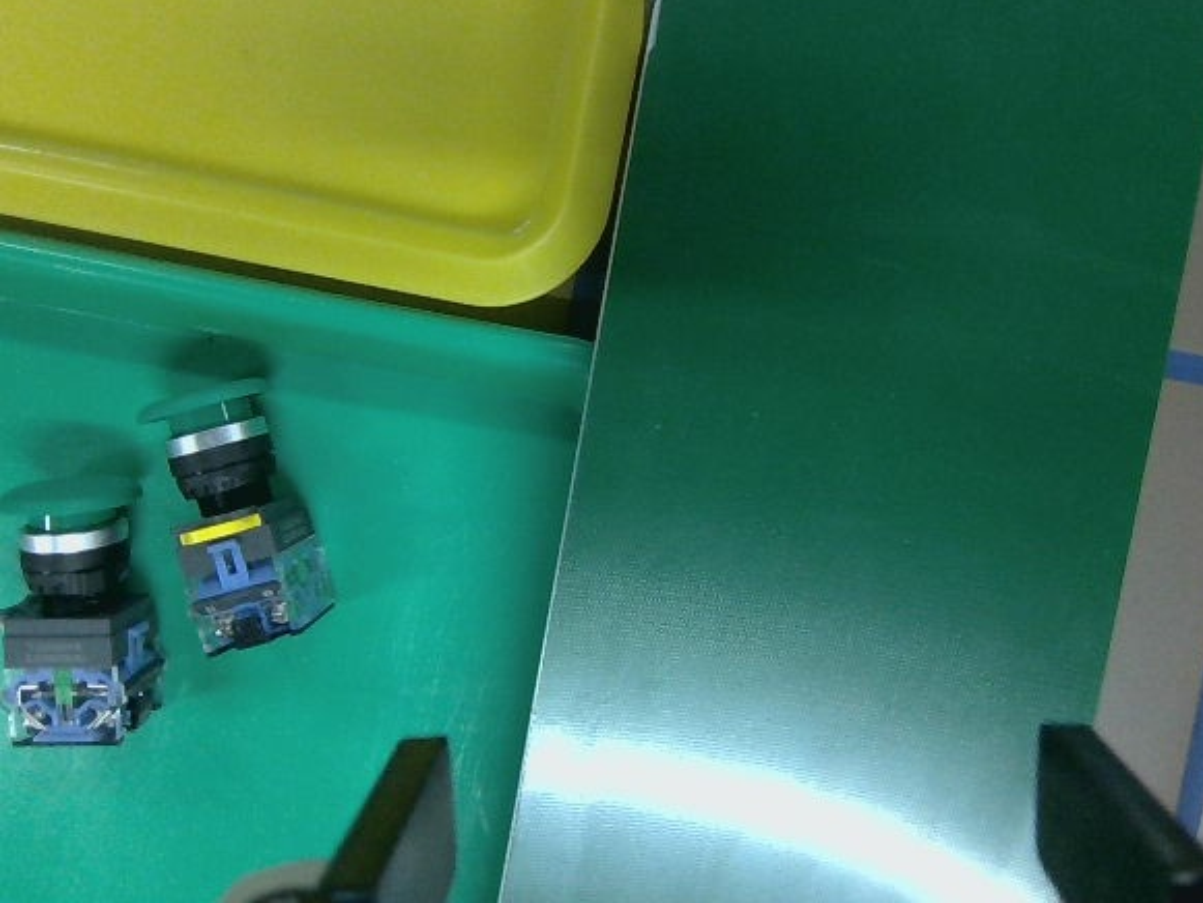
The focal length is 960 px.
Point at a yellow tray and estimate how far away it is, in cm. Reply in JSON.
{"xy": [357, 96], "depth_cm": 30.9}
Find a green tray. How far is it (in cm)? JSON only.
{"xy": [425, 427], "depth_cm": 31.4}
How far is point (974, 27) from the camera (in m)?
0.248
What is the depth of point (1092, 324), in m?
0.252
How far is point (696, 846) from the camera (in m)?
0.256
